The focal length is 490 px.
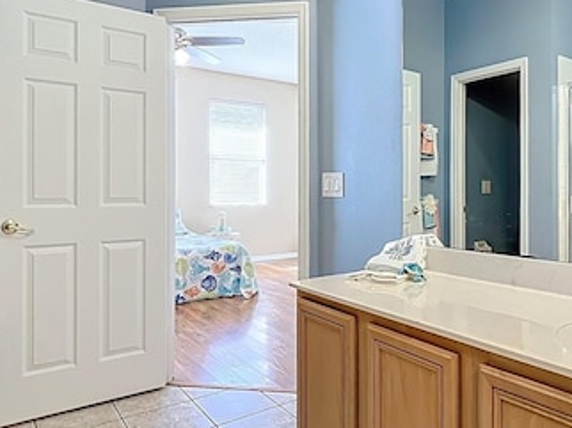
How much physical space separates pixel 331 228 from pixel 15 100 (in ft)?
5.08

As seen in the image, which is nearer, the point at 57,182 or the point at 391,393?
the point at 391,393

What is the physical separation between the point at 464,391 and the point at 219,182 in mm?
6018

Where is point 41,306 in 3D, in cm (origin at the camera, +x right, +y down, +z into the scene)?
(-111, 42, 248)

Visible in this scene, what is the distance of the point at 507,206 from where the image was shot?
1.60 metres

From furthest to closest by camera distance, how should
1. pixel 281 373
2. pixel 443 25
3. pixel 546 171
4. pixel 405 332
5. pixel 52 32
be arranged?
1. pixel 281 373
2. pixel 52 32
3. pixel 443 25
4. pixel 546 171
5. pixel 405 332

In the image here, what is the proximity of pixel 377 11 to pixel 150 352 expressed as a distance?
206 centimetres

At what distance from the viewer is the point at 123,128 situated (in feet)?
8.58

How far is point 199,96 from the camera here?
6599mm

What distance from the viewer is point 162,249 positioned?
2.77 metres

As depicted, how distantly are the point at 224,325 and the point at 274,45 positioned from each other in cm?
311

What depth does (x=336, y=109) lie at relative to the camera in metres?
2.39

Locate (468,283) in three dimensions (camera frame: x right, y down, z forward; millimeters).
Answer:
(628, 234, 1630)

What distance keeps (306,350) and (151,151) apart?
1497 mm

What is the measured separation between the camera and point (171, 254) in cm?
280

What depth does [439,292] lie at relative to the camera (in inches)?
59.6

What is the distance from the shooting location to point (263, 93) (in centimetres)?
709

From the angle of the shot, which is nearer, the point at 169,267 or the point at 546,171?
the point at 546,171

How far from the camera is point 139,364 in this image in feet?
8.93

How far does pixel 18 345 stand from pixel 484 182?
2167mm

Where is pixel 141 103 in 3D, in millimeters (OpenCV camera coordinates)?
(-730, -579, 2652)

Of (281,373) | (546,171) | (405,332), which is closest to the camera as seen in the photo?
(405,332)

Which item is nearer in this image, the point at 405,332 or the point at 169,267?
the point at 405,332
